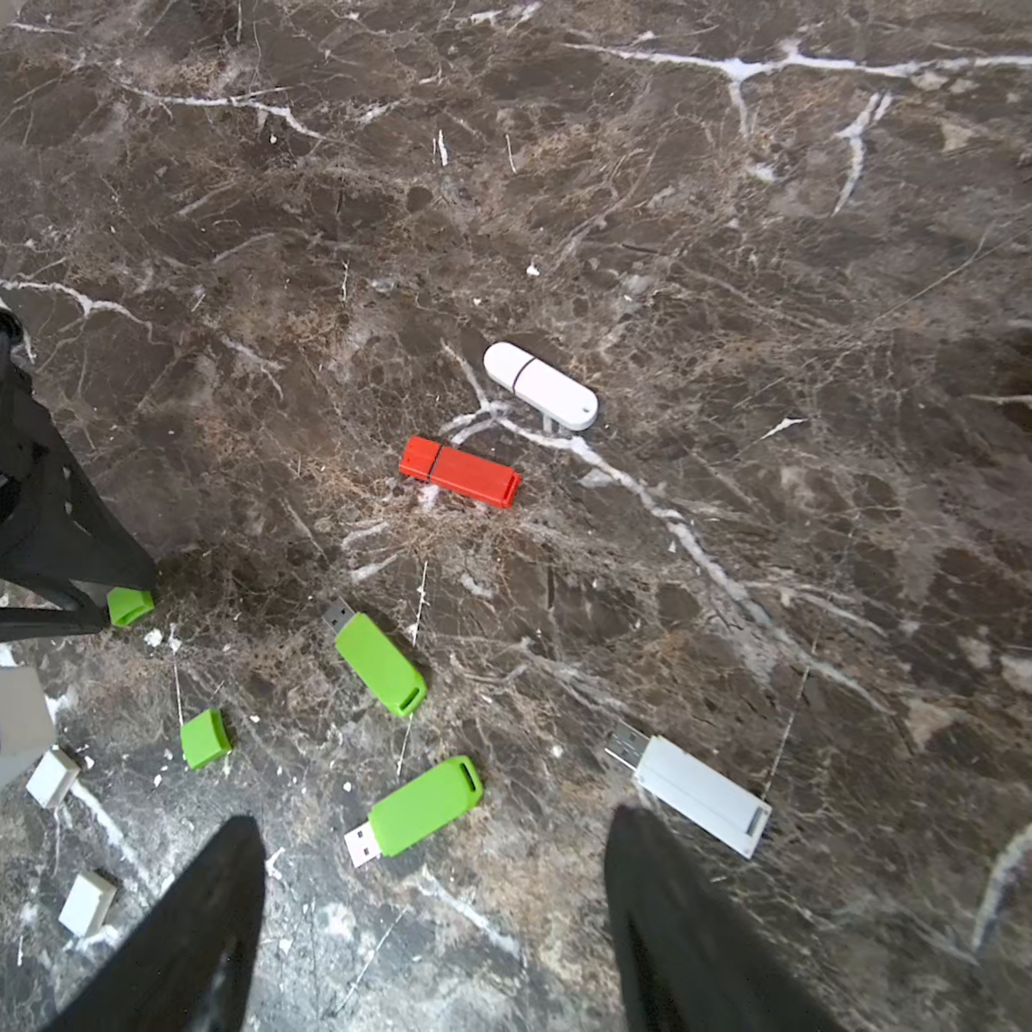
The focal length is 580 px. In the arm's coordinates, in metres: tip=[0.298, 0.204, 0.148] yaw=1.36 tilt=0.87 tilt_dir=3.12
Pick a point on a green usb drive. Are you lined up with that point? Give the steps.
Green usb drive: pixel (437, 797)
Going straight down, the gripper lands at: (522, 798)
Offset right in the image ≈ -0.032 m
Offset up in the image ≈ 0.000 m
Image right, in the arm's axes = (cos(yaw), sin(yaw)) = (cos(1.36), sin(1.36)) = (0.209, 0.978)
Image up, in the arm's axes = (-sin(yaw), cos(yaw)) = (-0.978, 0.209)
Move = offset right × image right + offset up × image up = -0.032 × (0.209, 0.978) + 0.000 × (-0.978, 0.209) = (-0.007, -0.031) m
Target = tip + move = (0.298, 0.204) + (-0.007, -0.031) = (0.291, 0.173) m
Distance to move = √((-0.007)² + (-0.031)²) = 0.032 m
Lined up (within 0.02 m)? 0.032 ≥ 0.02, so no
